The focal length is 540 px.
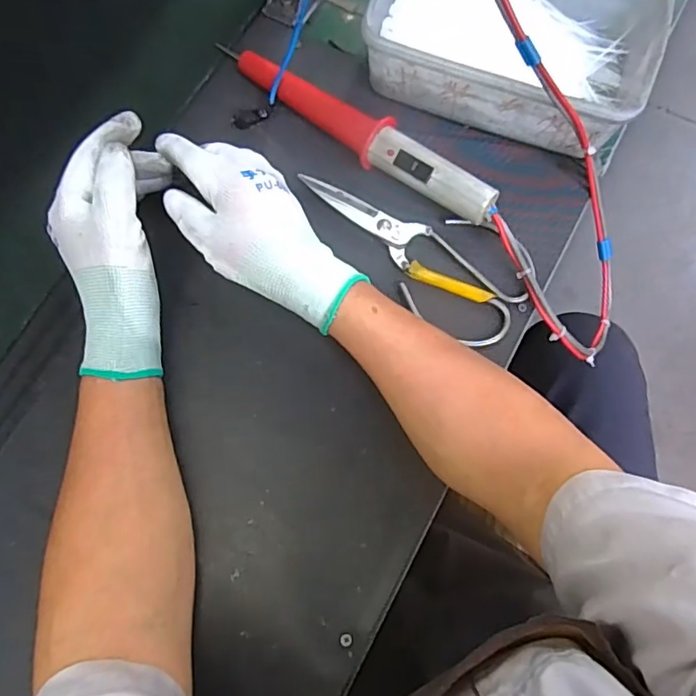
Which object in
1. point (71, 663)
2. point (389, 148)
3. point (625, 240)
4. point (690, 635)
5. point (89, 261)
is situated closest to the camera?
point (690, 635)

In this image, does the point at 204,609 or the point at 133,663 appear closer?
the point at 133,663

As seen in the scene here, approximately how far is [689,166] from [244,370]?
1.291 m

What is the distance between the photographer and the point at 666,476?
1.116 m

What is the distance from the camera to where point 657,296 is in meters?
1.190

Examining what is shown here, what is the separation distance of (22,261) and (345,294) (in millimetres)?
272

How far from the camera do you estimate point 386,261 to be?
43.6 centimetres

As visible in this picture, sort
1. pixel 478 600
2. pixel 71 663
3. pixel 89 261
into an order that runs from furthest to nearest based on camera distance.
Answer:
pixel 478 600 → pixel 89 261 → pixel 71 663

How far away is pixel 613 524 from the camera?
11.16 inches

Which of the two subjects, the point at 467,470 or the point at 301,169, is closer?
the point at 467,470

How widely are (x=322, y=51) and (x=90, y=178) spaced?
0.249m

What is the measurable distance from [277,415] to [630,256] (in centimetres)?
108.4

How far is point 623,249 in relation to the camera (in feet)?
4.006

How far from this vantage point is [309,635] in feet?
1.214

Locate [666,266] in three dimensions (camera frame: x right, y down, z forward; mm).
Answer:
(705, -180, 1203)

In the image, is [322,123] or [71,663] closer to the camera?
[71,663]

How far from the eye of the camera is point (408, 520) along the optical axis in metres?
0.382

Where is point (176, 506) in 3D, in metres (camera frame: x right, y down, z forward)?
(-0.116, 0.107, 0.366)

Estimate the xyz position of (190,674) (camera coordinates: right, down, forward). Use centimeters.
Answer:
(-10.0, 20.7, 34.4)

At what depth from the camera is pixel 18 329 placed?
1.396 ft

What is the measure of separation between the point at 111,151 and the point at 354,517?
0.996 ft

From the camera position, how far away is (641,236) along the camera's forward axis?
121.8 centimetres

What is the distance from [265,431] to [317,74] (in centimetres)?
32.1
